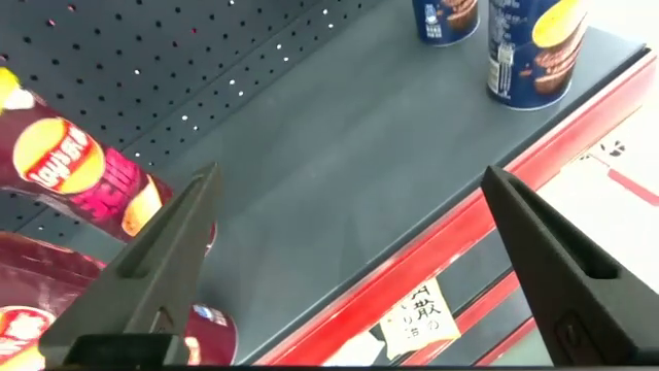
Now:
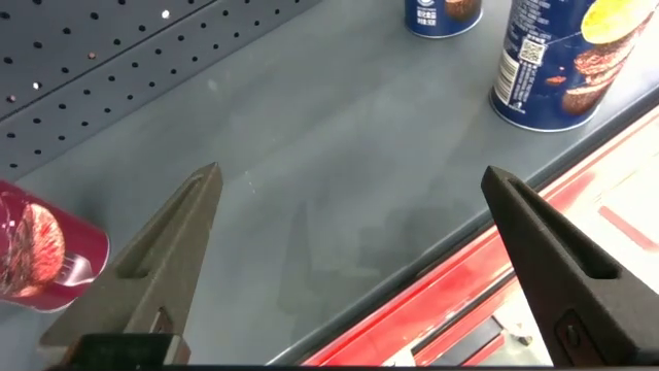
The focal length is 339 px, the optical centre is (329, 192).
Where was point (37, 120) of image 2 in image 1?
[153, 140]
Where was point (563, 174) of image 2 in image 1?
[539, 140]
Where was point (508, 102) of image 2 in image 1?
[497, 91]
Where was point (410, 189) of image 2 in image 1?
[427, 162]
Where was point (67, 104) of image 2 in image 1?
[171, 127]
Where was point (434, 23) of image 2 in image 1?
[440, 35]
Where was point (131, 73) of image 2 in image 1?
[213, 99]
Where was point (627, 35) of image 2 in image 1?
[567, 39]
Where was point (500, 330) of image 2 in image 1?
hidden
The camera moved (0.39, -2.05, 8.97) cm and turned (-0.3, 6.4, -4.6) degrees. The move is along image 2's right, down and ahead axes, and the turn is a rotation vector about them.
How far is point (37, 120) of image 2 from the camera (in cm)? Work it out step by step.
In image 1: (153, 140)
Lens distortion: small
Without the rotation = (153, 140) rotated by (0.3, -6.4, 4.6) degrees = (107, 118)
Parallax in x = 107 − 37 = 70 px
Pixels from centre = 107 − 329 = -222 px
Depth = (focal length × move right − pixels from centre × move ahead) / parallax = (339 × 0.39 − (-222) × 8.97) / 70 = (132.21 − (-1991.34)) / 70 = 2123.55 / 70 = 30.3 cm
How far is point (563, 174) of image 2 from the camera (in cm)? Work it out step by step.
In image 1: (539, 140)
Lens distortion: small
Without the rotation = (539, 140) rotated by (0.3, -6.4, 4.6) degrees = (493, 156)
Parallax in x = 493 − 563 = -70 px
Pixels from centre = 493 − 329 = 164 px
Depth = (focal length × move right − pixels from centre × move ahead) / parallax = (339 × 0.39 − 164 × 8.97) / (-70) = (132.21 − 1471.08) / (-70) = -1338.87 / (-70) = 19.1 cm
